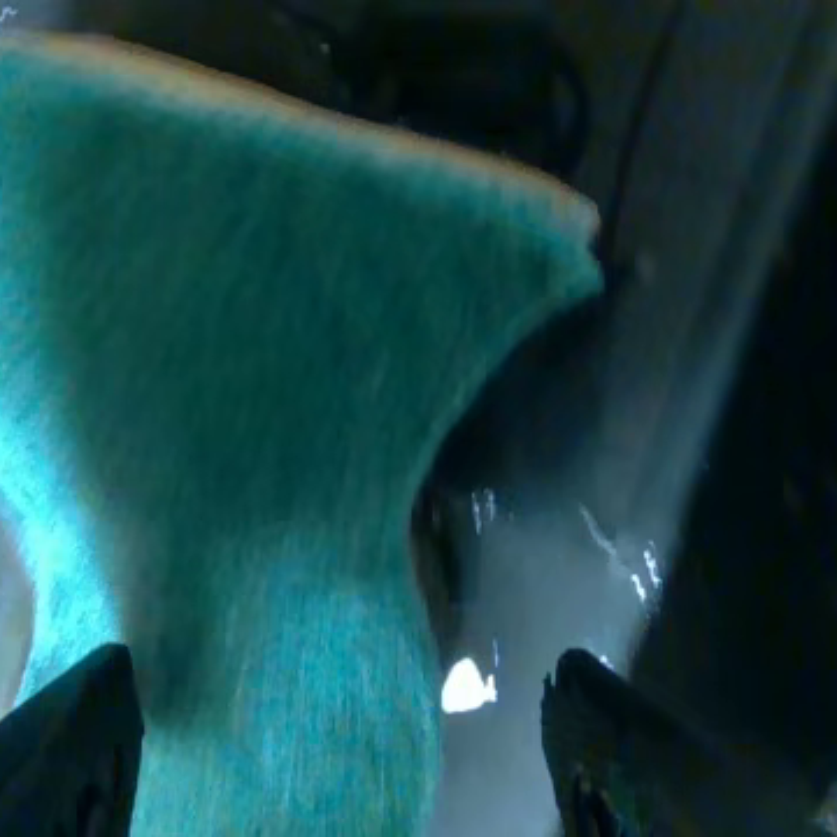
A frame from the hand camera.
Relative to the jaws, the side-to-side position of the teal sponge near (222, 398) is 0.5 inches to the left.
